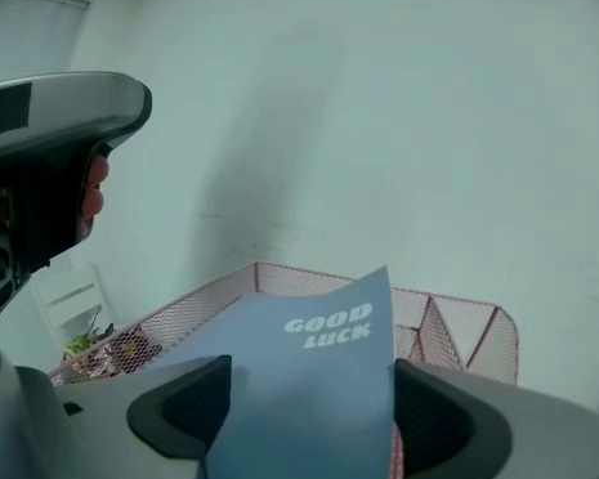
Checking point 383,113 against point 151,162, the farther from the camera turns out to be point 151,162.
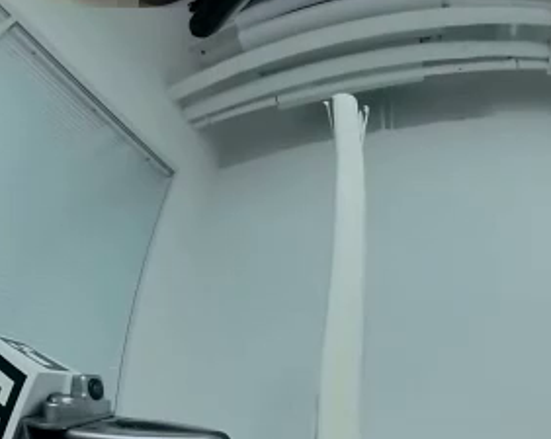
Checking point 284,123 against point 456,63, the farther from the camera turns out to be point 284,123.
